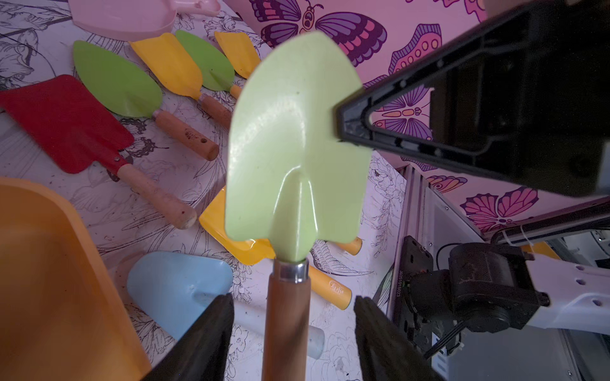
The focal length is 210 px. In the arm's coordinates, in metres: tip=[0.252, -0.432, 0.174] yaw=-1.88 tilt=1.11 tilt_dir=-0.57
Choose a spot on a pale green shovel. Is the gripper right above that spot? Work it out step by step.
Pale green shovel: pixel (295, 173)
Where the gripper would land: (288, 309)
Offset right in the picture ≈ -0.014 m (measured in the arm's xy plane; from this camera angle, the point appears right of the landing spot)
Offset up in the picture ≈ 0.048 m
Picture right, in the arm's axes = (cos(yaw), sin(yaw)) = (cos(-1.88), sin(-1.88)) = (-0.304, -0.953)
Picture up, in the arm's axes = (-sin(yaw), cos(yaw)) = (0.953, -0.304)
Move = offset right × picture right + offset up × picture up = -0.014 × (-0.304, -0.953) + 0.048 × (0.953, -0.304) = (0.050, -0.001) m
Target = tip + move = (0.252, -0.432) + (0.050, -0.001) = (0.302, -0.433) m
Distance to move = √(0.050² + (-0.001)²) = 0.050 m
Lined up (within 0.02 m)? 0.050 ≥ 0.02, so no
